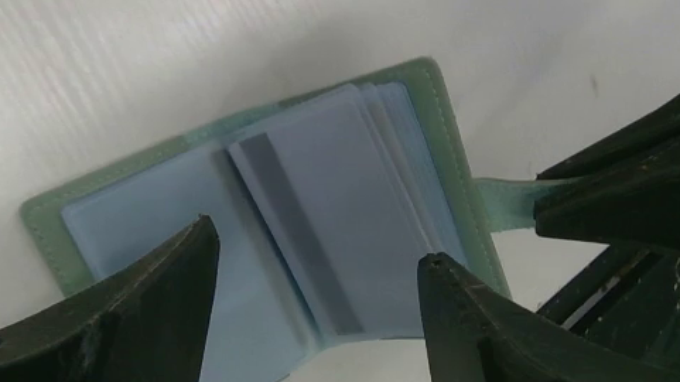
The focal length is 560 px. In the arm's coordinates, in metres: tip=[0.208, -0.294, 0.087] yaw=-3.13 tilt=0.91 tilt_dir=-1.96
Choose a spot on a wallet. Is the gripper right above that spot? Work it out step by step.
Wallet: pixel (330, 188)
Going straight down, the gripper lands at: (248, 239)
Offset right in the image ≈ 0.020 m
Offset up in the image ≈ 0.019 m
Image right, in the arm's axes = (cos(yaw), sin(yaw)) = (cos(-3.13), sin(-3.13)) = (-1.000, -0.012)
Image up, in the arm's axes = (-sin(yaw), cos(yaw)) = (0.012, -1.000)
Move = offset right × image right + offset up × image up = 0.020 × (-1.000, -0.012) + 0.019 × (0.012, -1.000) = (-0.020, -0.019) m
Target = tip + move = (0.208, -0.294) + (-0.020, -0.019) = (0.188, -0.313) m
Distance to move = √((-0.020)² + (-0.019)²) = 0.028 m
Lined up (within 0.02 m)? 0.028 ≥ 0.02, so no
